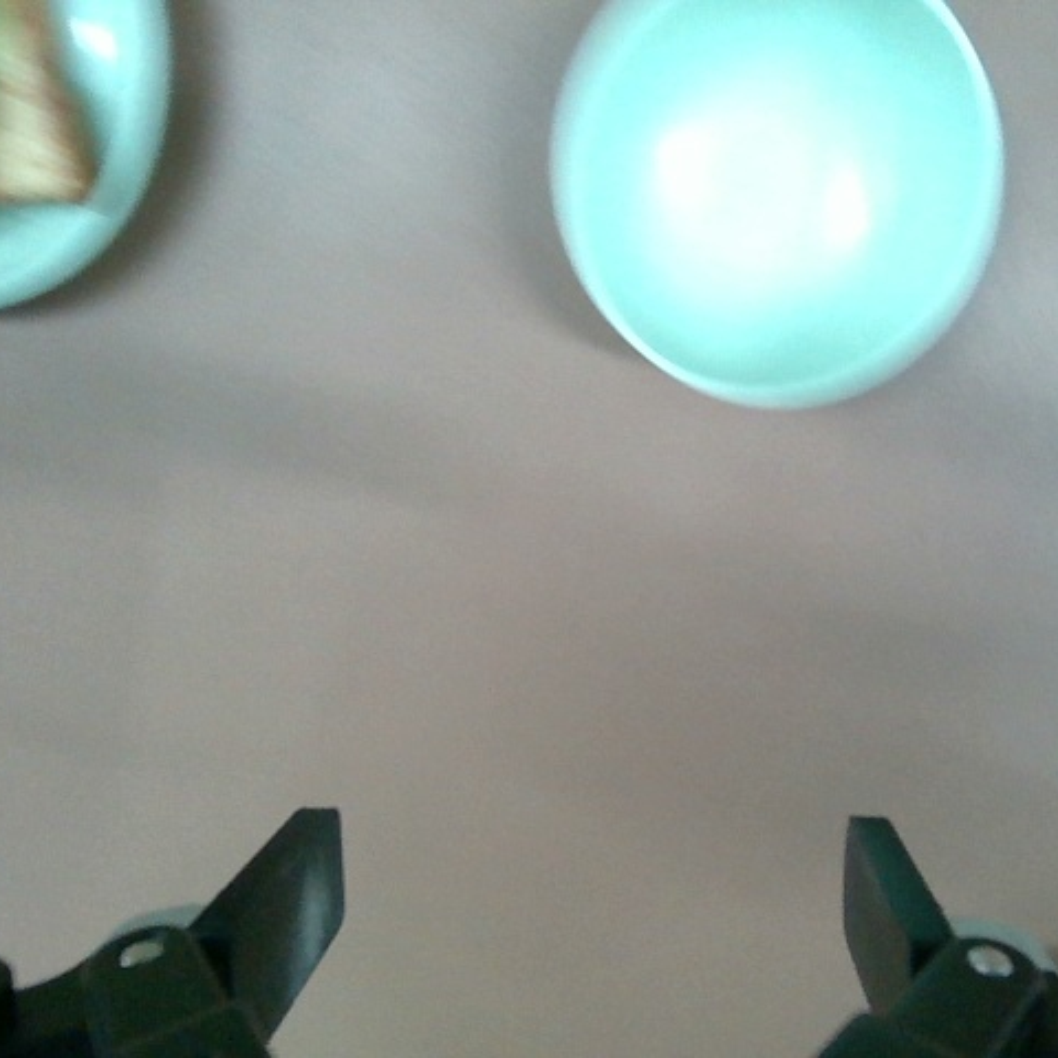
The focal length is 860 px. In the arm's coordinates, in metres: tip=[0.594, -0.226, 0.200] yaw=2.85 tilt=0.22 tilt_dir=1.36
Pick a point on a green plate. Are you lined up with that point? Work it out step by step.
Green plate: at (7, 254)
Spot straight below the gripper: (613, 539)
Offset right in the picture ≈ -0.215 m
Offset up in the picture ≈ 0.119 m
Picture right, in the arm's axes = (cos(yaw), sin(yaw)) = (cos(2.85), sin(2.85)) = (-0.958, 0.287)
Picture up, in the arm's axes = (-sin(yaw), cos(yaw)) = (-0.287, -0.958)
Move = offset right · picture right + offset up · picture up = -0.215 · (-0.958, 0.287) + 0.119 · (-0.287, -0.958) = (0.172, -0.176) m
New position = tip + move = (0.594, -0.226) + (0.172, -0.176) = (0.766, -0.402) m
Length of the move = √(0.172² + (-0.176)²) = 0.246 m
Lined up (within 0.02 m)? 0.246 ≥ 0.02, so no
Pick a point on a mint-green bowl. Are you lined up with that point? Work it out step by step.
Mint-green bowl: at (781, 166)
Spot straight below the gripper: (613, 539)
Offset right in the picture ≈ 0.065 m
Offset up in the picture ≈ 0.142 m
Picture right, in the arm's axes = (cos(yaw), sin(yaw)) = (cos(2.85), sin(2.85)) = (-0.958, 0.287)
Picture up, in the arm's axes = (-sin(yaw), cos(yaw)) = (-0.287, -0.958)
Move = offset right · picture right + offset up · picture up = 0.065 · (-0.958, 0.287) + 0.142 · (-0.287, -0.958) = (-0.103, -0.117) m
New position = tip + move = (0.594, -0.226) + (-0.103, -0.117) = (0.491, -0.343) m
Length of the move = √((-0.103)² + (-0.117)²) = 0.156 m
Lined up (within 0.02 m)? 0.156 ≥ 0.02, so no
